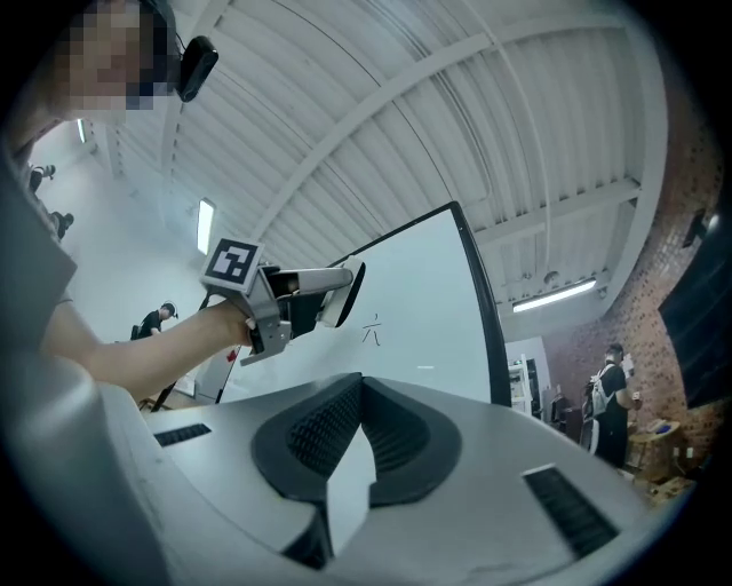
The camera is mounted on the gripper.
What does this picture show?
A fisheye view from a gripper shows a person's arm with a marker-tagged device holding an eraser-like object near a whiteboard, in a large room with a white ribbed ceiling and other people in the background.
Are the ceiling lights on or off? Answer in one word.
On
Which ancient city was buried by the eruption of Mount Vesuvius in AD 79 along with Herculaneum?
The city of Pompeii was buried along with Herculaneum.
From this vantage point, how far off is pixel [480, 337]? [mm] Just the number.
176
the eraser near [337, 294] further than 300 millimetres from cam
no
